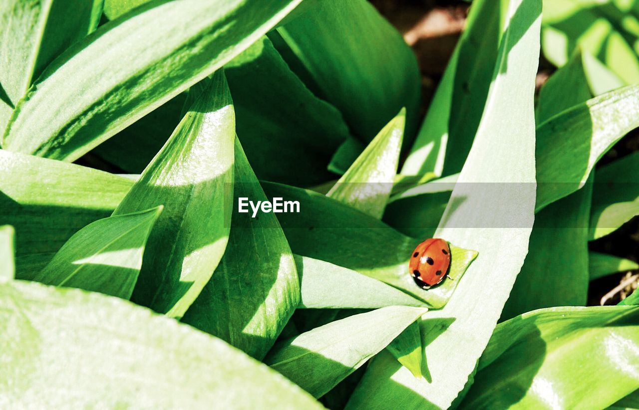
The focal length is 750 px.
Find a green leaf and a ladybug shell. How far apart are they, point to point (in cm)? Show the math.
Green leaf: at (187, 203), depth ~ 10.4 cm
Ladybug shell: at (430, 261), depth ~ 11.3 cm
Gap across the image ~ 3.6 cm
Depth gap = 11.3 - 10.4 = 0.9 cm
Distance = sqrt(gap across the image**2 + depth gap**2) = sqrt(3.6**2 + 0.9**2) = 3.7 cm
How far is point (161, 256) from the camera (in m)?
0.104
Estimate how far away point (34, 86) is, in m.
0.109
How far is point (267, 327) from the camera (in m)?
0.108
